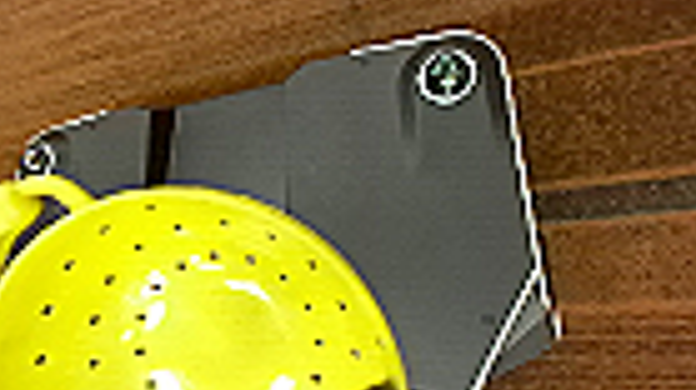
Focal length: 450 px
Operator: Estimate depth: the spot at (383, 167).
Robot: Somewhere near 45.6 cm.
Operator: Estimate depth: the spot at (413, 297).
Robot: Somewhere near 41.4 cm.
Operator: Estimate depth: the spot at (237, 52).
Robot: Somewhere near 72.9 cm.
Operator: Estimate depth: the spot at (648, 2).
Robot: Somewhere near 56.4 cm.
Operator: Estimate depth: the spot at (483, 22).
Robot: Somewhere near 51.8 cm.
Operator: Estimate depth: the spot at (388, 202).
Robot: Somewhere near 44.5 cm.
